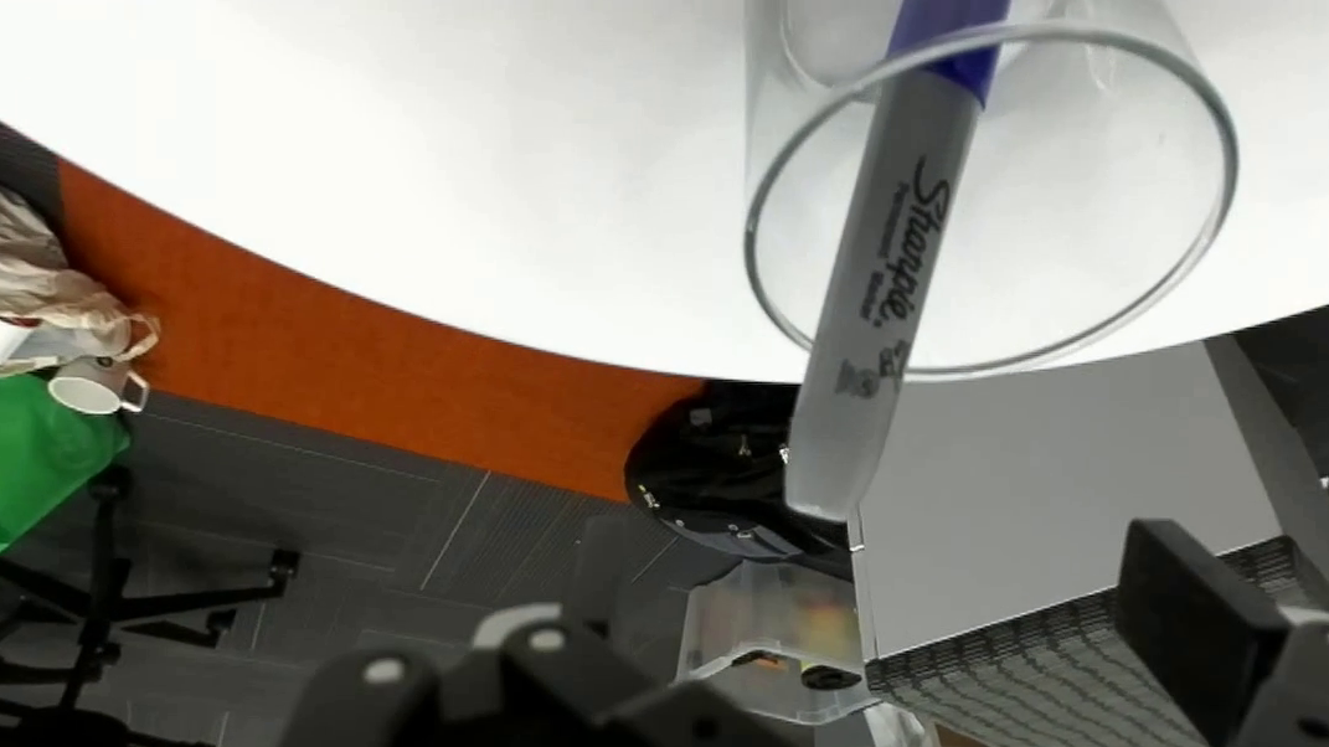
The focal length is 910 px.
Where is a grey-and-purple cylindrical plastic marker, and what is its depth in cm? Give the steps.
Position in the image: (932, 101)
Edges: (835, 262), (927, 288)
Span in pixels = √((927 − 835)² + (288 − 262)²) = 96 px
True span ≈ 1.7 cm
Distance from the camera = focal length × true span ÷ span in pixels = 910 × 1.7 ÷ 96 = 16.1 cm
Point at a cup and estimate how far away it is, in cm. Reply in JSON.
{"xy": [88, 386], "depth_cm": 148.0}
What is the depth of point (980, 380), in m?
1.202
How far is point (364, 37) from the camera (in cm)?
22.0
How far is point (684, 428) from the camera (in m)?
1.576
